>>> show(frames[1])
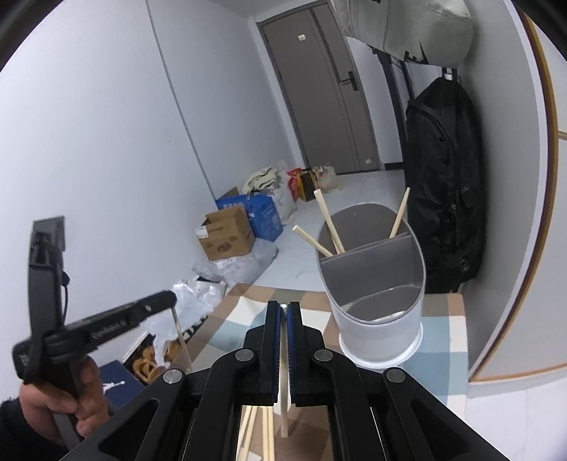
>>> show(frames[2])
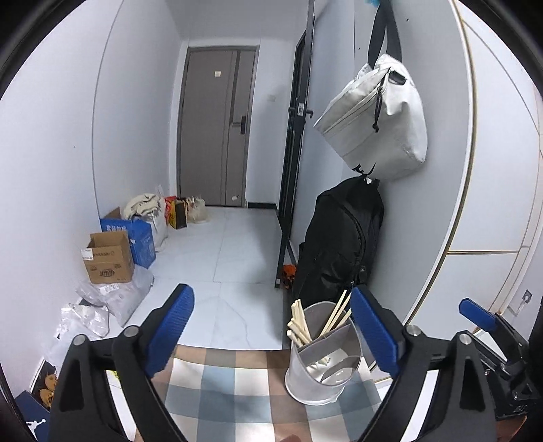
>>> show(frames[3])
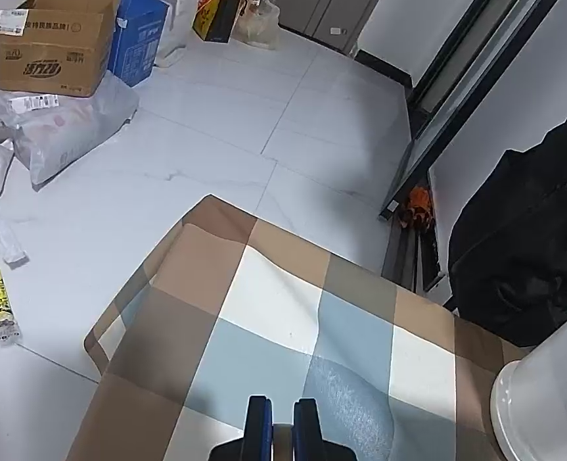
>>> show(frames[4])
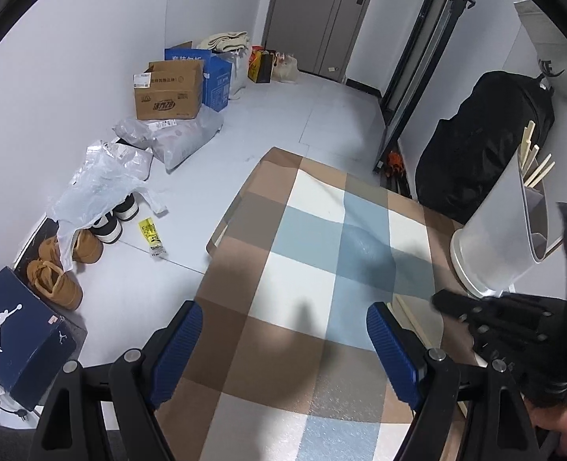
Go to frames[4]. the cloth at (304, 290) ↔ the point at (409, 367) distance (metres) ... 0.139
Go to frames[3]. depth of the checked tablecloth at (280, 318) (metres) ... 0.257
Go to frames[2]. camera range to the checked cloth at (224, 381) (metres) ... 0.318
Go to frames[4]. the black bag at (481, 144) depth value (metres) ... 0.352
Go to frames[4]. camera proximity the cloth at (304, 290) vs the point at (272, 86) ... cloth at (304, 290)
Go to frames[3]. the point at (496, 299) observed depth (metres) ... 0.510
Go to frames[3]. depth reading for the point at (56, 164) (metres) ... 0.786
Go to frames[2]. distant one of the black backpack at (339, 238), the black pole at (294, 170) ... black pole
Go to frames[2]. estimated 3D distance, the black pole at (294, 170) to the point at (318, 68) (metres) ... 0.718
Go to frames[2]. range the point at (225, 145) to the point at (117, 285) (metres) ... 1.893
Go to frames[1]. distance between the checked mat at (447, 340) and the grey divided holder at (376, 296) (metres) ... 0.148
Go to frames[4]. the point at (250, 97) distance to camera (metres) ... 1.372
